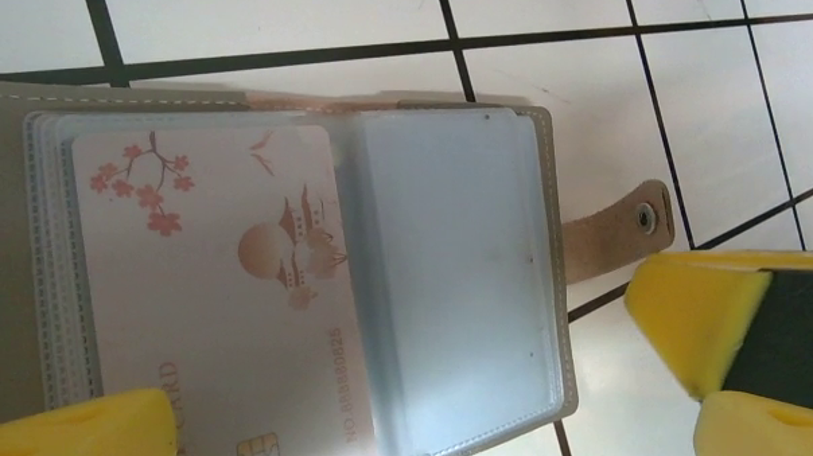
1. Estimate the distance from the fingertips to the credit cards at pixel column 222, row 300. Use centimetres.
5.5
